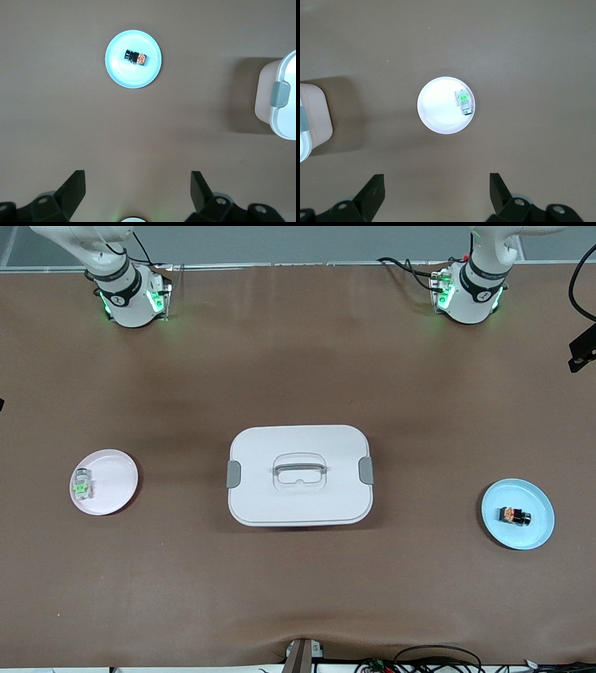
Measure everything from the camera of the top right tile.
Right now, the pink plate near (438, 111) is 16.9 inches from the gripper tips.
